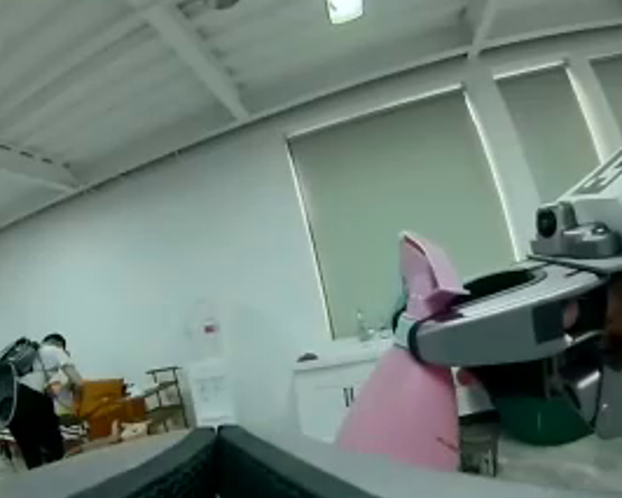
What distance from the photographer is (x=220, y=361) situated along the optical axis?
2.427 metres

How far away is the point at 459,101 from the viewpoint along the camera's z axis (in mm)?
2961

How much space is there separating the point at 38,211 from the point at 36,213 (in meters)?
0.044

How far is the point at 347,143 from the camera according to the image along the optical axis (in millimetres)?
3021

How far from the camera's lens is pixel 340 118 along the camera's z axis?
9.849ft

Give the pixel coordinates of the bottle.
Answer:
[398,398]

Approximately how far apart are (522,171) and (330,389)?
2.252 m

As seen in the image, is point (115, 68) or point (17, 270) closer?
point (115, 68)

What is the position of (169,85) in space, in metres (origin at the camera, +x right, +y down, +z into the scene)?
(-0.984, -1.237, 2.324)

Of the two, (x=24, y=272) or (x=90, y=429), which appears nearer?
(x=90, y=429)

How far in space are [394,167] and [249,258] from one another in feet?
4.662

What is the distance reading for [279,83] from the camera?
274.9 centimetres

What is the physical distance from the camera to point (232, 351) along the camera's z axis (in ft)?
9.434

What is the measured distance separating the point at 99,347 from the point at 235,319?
1490 mm

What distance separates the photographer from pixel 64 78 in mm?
1790

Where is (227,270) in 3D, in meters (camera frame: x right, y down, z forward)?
(-0.699, 0.180, 2.951)

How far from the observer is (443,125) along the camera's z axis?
116.54 inches
